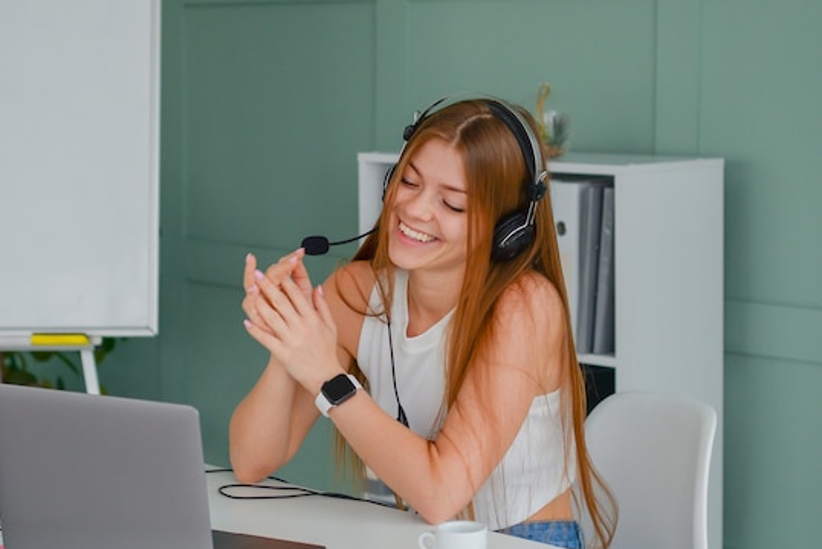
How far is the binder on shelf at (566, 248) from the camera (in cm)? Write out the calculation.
Endpoints: (573, 182), (573, 336)
Real size ~ 26.2 cm
Size in pixels = 336 - 182 = 154 px
Focal length ~ 2220 px
Distance from the camera = focal length * real size / size in pixels = 2220 * 26.2 / 154 = 377.7 cm
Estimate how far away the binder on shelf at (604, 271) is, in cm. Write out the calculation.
Endpoints: (603, 189), (603, 355)
Real size ~ 28.2 cm
Size in pixels = 355 - 189 = 166 px
Distance from the camera = focal length * real size / size in pixels = 2220 * 28.2 / 166 = 377.1 cm
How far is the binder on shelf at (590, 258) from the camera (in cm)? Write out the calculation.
Endpoints: (591, 182), (583, 354)
Real size ~ 29.2 cm
Size in pixels = sqrt((591 - 583)**2 + (354 - 182)**2) = 172 px
Distance from the camera = focal length * real size / size in pixels = 2220 * 29.2 / 172 = 376.9 cm
